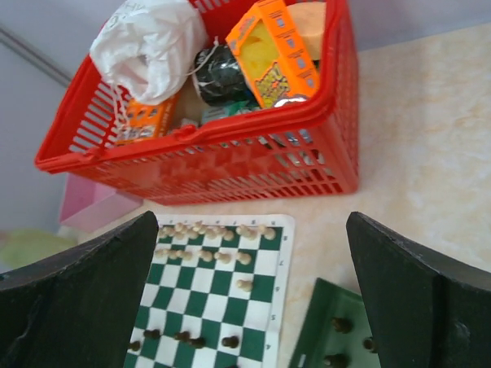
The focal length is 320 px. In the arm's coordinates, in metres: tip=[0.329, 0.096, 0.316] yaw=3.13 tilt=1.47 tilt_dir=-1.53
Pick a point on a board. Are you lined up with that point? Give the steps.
Board: pixel (194, 296)
Spot straight below the gripper: (376, 318)
Error right in the picture ~ -0.273 m
Error up in the picture ~ 0.053 m
Picture right, in the arm's axes = (cos(yaw), sin(yaw)) = (cos(3.13), sin(3.13)) = (-1.000, 0.012)
Picture up, in the arm's axes = (-sin(yaw), cos(yaw)) = (-0.012, -1.000)
Move = error right * picture right + error up * picture up = -0.273 * (-1.000, 0.012) + 0.053 * (-0.012, -1.000) = (0.272, -0.056) m
Target = tip + move = (0.329, 0.096) + (0.272, -0.056) = (0.601, 0.040) m
Distance to move = sqrt(0.272**2 + (-0.056)**2) = 0.278 m
Lined up (within 0.02 m)? 0.278 >= 0.02, so no
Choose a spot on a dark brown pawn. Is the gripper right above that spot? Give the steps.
Dark brown pawn: pixel (229, 341)
Spot straight below the gripper: (376, 318)
Error right in the picture ~ -0.196 m
Error up in the picture ~ -0.016 m
Picture right, in the arm's axes = (cos(yaw), sin(yaw)) = (cos(3.13), sin(3.13)) = (-1.000, 0.012)
Picture up, in the arm's axes = (-sin(yaw), cos(yaw)) = (-0.012, -1.000)
Move = error right * picture right + error up * picture up = -0.196 * (-1.000, 0.012) + (-0.016) * (-0.012, -1.000) = (0.196, 0.014) m
Target = tip + move = (0.329, 0.096) + (0.196, 0.014) = (0.525, 0.110) m
Distance to move = sqrt(0.196**2 + 0.014**2) = 0.196 m
Lined up (within 0.02 m)? 0.196 >= 0.02, so no
